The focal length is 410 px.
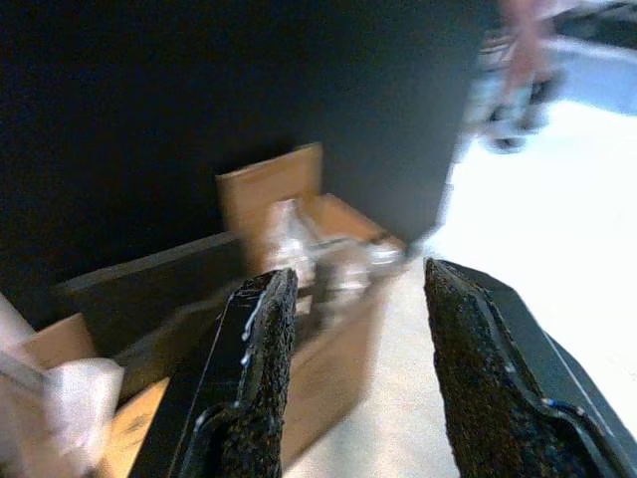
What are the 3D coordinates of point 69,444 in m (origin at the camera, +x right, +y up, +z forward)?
(-0.265, -0.218, 0.424)

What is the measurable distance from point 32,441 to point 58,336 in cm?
11.4

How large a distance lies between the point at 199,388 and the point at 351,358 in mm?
671

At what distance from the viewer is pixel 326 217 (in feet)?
2.153

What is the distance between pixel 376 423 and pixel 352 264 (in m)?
0.453

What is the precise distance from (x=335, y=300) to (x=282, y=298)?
43.5 centimetres

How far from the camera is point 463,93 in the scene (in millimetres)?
942

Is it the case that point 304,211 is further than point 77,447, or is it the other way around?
point 304,211

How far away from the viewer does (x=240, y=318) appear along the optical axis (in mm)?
77

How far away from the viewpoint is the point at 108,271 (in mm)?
478

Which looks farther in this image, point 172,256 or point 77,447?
point 172,256

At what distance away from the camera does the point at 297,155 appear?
23.63 inches

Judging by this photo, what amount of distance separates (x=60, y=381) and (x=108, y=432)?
7.7 centimetres

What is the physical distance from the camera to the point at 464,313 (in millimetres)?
78

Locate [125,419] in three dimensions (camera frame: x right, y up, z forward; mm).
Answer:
(-220, -205, 454)

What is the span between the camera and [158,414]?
62mm

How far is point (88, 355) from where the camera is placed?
502mm

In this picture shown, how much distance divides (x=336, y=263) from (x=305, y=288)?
59 millimetres

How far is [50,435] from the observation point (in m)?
0.427

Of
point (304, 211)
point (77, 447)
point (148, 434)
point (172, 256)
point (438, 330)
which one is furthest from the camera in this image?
point (304, 211)

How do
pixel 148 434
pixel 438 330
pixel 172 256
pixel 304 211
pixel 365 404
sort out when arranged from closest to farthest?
pixel 148 434, pixel 438 330, pixel 172 256, pixel 304 211, pixel 365 404

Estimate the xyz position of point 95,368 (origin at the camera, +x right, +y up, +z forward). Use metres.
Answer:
(-0.248, -0.144, 0.443)

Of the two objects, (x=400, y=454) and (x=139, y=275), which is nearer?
(x=139, y=275)
